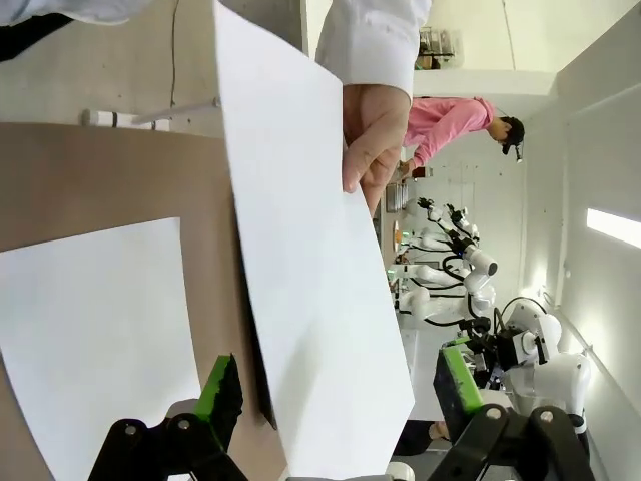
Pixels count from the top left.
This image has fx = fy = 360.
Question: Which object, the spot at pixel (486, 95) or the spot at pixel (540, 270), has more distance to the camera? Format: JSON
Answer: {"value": "spot at pixel (540, 270)"}

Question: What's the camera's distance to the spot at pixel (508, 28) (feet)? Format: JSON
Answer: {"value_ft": 12.1}

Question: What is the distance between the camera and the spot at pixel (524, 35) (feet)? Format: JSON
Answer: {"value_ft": 11.9}

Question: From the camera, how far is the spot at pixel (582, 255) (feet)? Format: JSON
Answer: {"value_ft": 9.6}

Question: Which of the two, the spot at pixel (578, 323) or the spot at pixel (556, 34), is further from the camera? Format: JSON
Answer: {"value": "spot at pixel (556, 34)"}

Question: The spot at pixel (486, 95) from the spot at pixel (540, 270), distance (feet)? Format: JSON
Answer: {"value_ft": 7.9}

